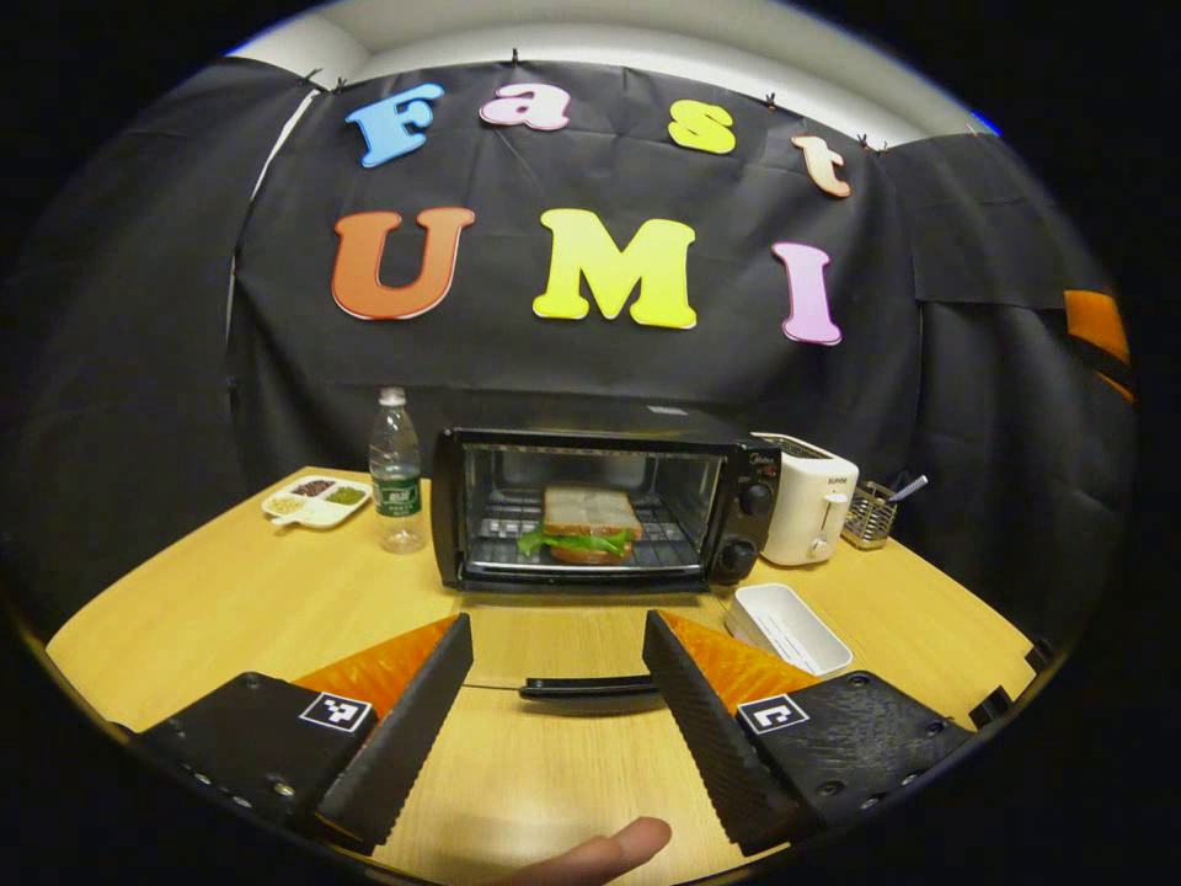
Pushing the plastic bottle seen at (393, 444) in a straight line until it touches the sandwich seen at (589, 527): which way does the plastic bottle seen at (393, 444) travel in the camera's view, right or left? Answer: right
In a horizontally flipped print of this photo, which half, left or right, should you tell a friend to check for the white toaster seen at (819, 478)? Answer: left
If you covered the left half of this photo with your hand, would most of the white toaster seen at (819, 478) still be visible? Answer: yes
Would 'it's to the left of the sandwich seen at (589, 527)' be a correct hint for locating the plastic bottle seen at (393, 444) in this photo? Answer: yes
